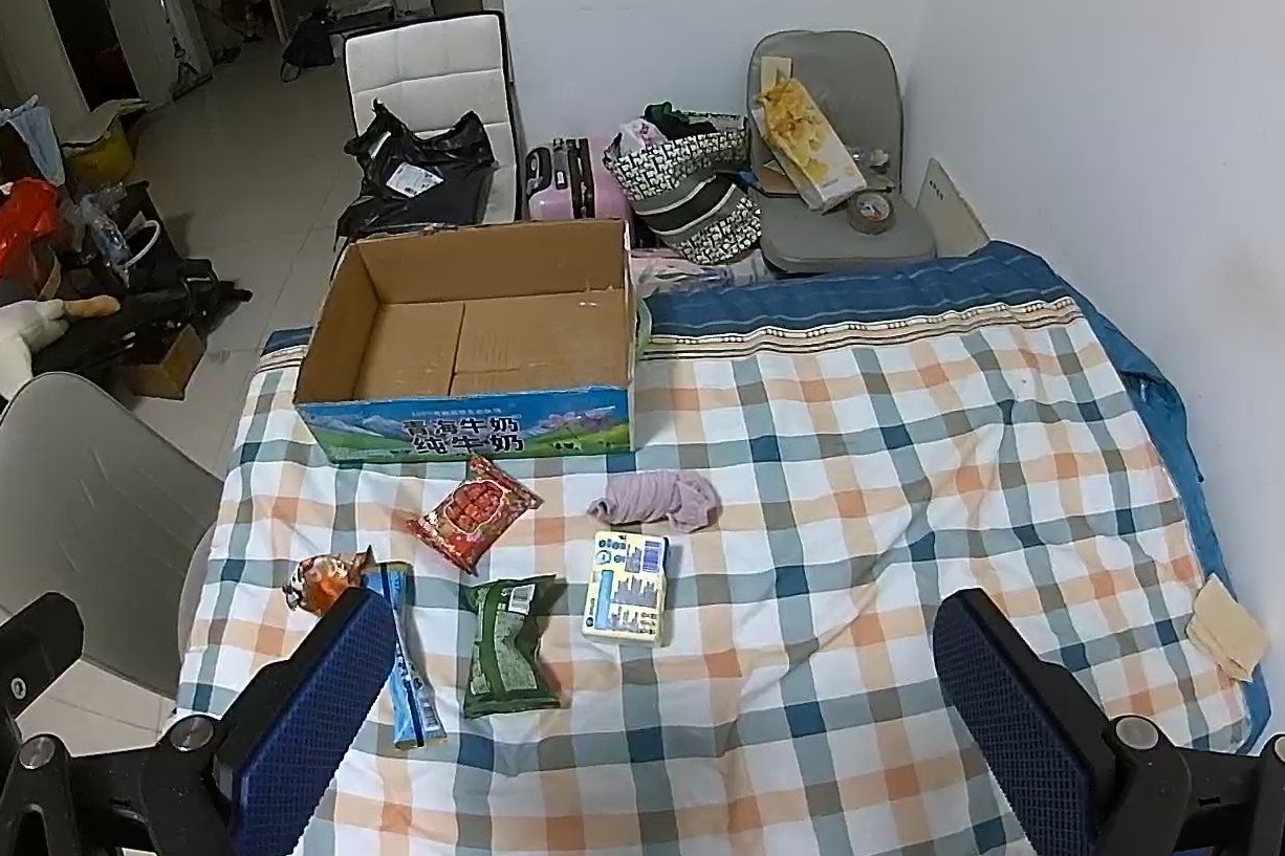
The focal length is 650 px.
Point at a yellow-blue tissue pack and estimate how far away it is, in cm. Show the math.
Position in the image: (630, 588)
Opposite edges: (592, 582), (665, 591)
Size in pixels = √((665 − 592)² + (591 − 582)²) = 74 px
True size ≈ 6.1 cm
Depth = focal length × true size ÷ size in pixels = 650 × 6.1 ÷ 74 = 53.6 cm
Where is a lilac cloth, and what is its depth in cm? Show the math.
Position in the image: (659, 501)
Opposite edges: (595, 501), (720, 501)
Size in pixels = 720 − 595 = 125 px
True size ≈ 11.8 cm
Depth = focal length × true size ÷ size in pixels = 650 × 11.8 ÷ 125 = 61.4 cm
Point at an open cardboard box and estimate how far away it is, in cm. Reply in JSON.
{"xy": [476, 336], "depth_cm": 75.1}
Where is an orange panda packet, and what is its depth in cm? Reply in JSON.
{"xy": [324, 579], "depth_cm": 51.7}
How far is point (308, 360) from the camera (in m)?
0.59
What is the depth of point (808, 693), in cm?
50.8
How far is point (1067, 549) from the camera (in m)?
0.59
